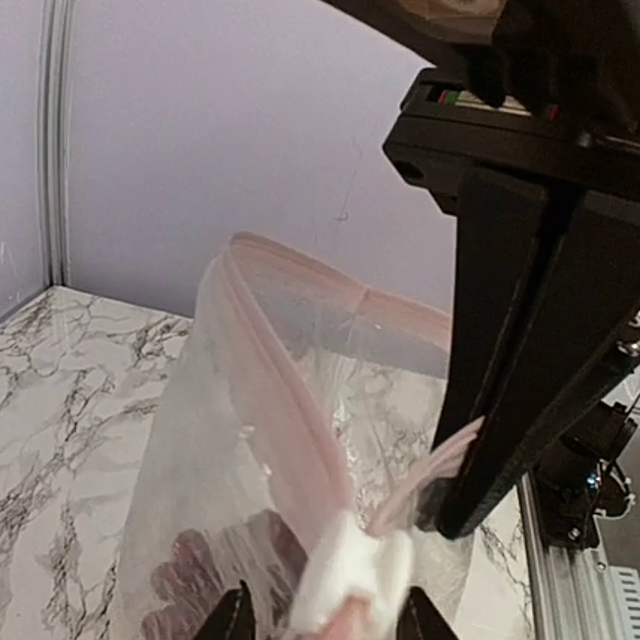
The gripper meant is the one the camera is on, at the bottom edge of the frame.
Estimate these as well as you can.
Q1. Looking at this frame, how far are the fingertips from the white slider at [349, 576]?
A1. About 16 millimetres

